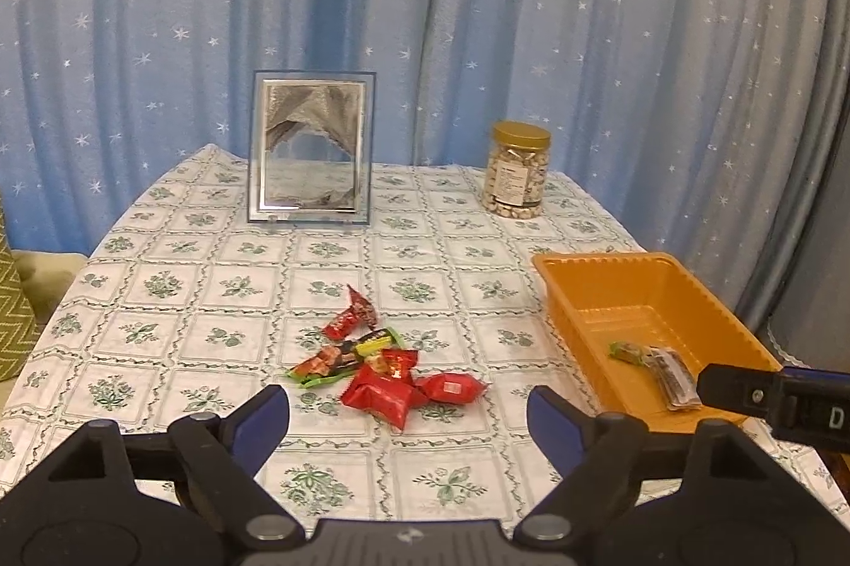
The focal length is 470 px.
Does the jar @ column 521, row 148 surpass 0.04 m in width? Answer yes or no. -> yes
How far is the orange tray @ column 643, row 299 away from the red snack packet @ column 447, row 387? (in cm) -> Straight line: 31.9 cm.
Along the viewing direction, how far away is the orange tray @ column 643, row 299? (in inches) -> About 21.6 in.
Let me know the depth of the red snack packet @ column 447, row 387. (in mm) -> That's 386 mm.
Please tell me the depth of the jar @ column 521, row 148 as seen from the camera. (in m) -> Roughly 0.687 m from the viewpoint.
